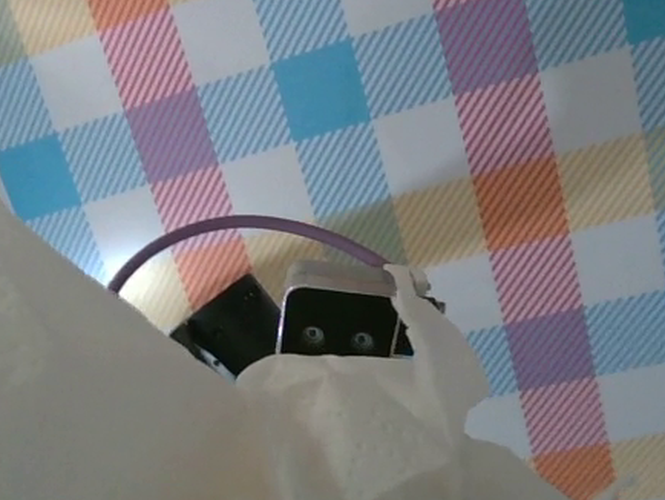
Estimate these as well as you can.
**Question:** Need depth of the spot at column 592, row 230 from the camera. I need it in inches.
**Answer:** 26.4 inches

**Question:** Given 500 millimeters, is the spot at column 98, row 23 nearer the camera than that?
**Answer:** no

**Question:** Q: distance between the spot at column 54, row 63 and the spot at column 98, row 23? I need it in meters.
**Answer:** 0.069 meters

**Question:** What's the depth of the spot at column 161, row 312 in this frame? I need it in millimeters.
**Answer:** 723 millimeters

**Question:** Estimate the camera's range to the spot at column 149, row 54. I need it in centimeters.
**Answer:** 63.7 centimeters

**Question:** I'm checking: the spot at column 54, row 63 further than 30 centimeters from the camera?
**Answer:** yes

